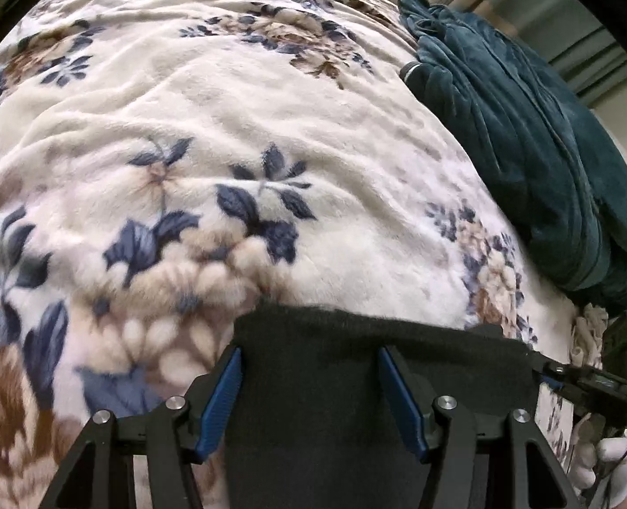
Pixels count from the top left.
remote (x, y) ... No remote in this image
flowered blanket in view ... Yes
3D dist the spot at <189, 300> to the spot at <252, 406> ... 6 cm
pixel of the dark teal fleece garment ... <526, 164>
